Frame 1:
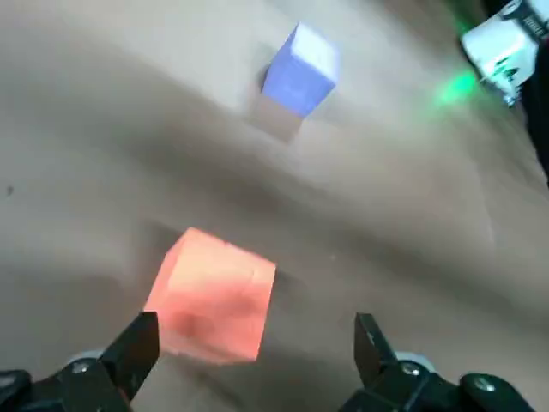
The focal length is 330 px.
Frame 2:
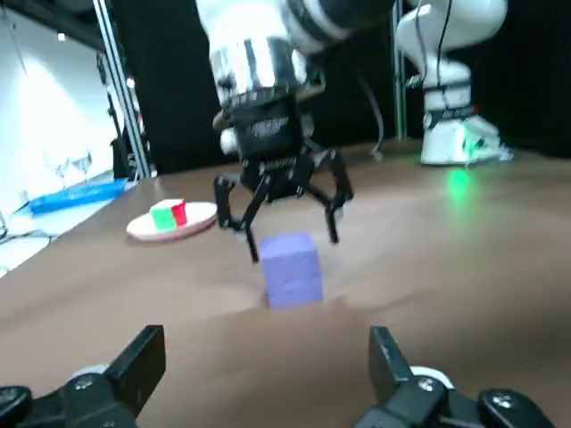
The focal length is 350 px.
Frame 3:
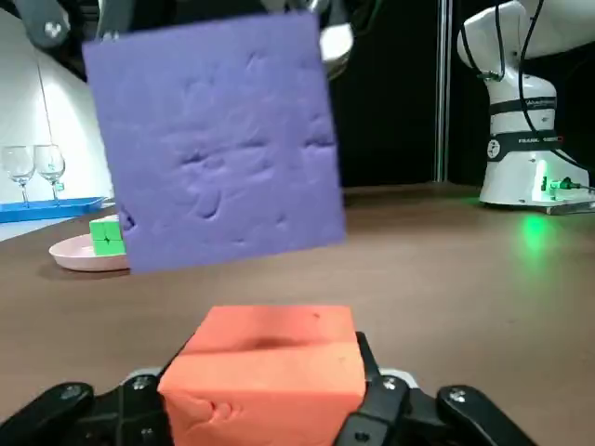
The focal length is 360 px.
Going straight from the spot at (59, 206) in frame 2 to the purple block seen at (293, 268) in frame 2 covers 1094 mm.
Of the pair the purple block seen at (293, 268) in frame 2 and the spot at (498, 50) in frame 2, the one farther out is the spot at (498, 50) in frame 2.
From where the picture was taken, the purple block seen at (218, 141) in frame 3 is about 87 mm away.
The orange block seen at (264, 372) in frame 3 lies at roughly 109 mm from the camera.
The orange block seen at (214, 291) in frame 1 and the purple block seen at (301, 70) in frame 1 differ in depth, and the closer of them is the orange block.
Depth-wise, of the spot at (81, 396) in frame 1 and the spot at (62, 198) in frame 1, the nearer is the spot at (81, 396) in frame 1.
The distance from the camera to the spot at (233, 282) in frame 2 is 449 mm.
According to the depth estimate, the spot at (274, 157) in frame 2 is 358 mm from the camera.
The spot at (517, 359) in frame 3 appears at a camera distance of 212 mm.
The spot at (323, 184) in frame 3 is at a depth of 90 mm.
